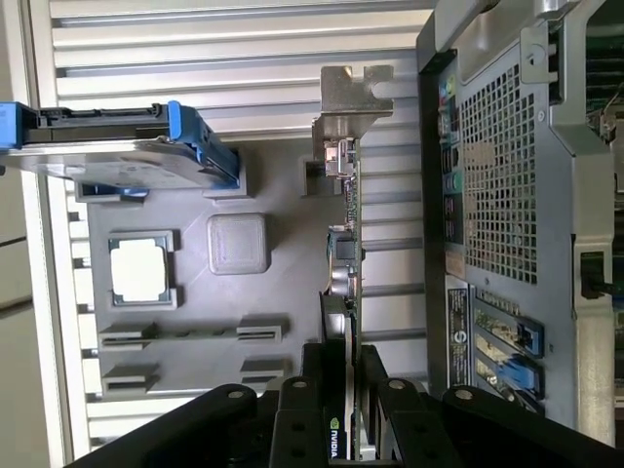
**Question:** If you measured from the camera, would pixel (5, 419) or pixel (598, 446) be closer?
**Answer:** Pixel (598, 446), it seems.

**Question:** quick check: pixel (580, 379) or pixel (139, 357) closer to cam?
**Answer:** Pixel (580, 379), I think.

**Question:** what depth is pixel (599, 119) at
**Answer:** I'd say 30.0 centimetres.

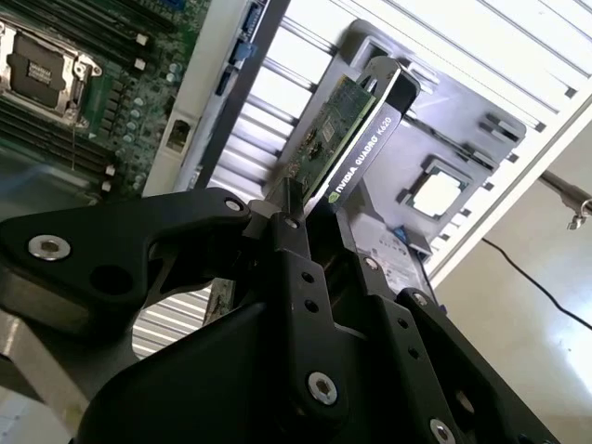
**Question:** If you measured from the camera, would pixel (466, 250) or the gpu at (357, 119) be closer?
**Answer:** The gpu at (357, 119), it seems.

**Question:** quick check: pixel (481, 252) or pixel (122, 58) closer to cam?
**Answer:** Pixel (122, 58), I think.

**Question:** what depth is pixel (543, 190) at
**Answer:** I'd say 137.9 centimetres.

